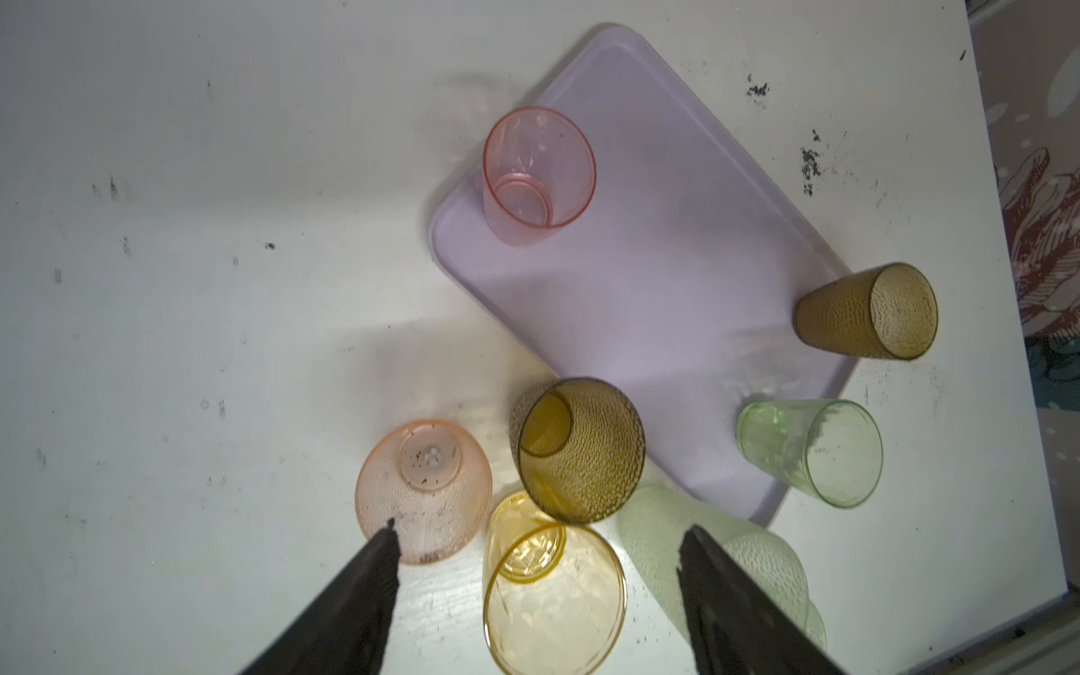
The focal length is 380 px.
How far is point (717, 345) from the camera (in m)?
0.35
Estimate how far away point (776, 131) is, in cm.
38.6
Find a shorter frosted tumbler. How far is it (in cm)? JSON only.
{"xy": [841, 446], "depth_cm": 31.3}
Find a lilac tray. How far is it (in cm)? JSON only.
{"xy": [650, 301], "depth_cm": 33.7}
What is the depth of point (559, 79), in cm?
32.3
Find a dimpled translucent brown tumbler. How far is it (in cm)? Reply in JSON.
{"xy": [872, 315], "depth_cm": 29.3}
